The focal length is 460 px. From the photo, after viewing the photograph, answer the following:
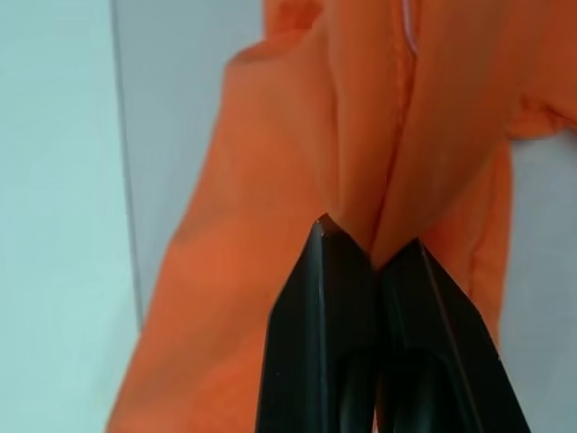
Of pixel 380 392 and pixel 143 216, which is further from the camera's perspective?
pixel 143 216

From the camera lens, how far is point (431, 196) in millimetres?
70

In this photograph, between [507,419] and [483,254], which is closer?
[507,419]

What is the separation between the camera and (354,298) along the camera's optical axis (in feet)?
0.217

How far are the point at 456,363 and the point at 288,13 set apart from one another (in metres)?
0.157

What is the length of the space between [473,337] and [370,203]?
2.4 centimetres

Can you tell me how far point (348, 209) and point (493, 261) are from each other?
0.395ft

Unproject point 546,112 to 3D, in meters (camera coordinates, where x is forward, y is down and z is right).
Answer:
(0.169, -0.040, 0.099)

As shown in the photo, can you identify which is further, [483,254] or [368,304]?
[483,254]

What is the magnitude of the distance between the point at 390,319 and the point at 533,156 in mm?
150

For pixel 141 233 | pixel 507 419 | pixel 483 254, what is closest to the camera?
pixel 507 419

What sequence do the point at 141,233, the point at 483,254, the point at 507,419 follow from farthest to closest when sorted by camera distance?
the point at 141,233, the point at 483,254, the point at 507,419

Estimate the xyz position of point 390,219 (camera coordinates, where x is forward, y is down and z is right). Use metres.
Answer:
(0.069, 0.000, 0.015)

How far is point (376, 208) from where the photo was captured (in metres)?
0.069

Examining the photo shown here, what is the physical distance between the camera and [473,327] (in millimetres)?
66

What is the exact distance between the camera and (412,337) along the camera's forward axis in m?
0.063

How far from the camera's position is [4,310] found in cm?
28.4

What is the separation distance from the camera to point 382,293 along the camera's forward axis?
6.8cm

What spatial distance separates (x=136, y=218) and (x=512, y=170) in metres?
0.190

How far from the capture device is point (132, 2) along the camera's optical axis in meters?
0.256

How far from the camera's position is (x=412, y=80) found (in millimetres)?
62

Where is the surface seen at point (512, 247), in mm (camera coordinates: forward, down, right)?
(179, 13, 90)
